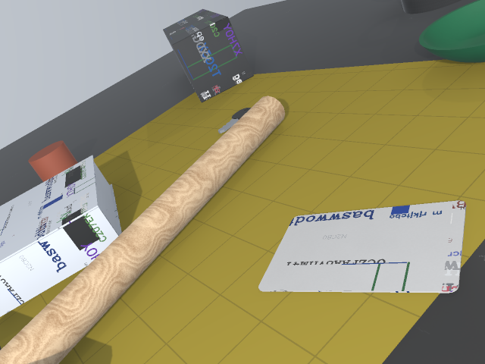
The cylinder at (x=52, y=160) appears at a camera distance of 48.9 cm.
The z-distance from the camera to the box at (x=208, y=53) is 51.4 cm.
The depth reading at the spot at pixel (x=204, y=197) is 29.9 cm.
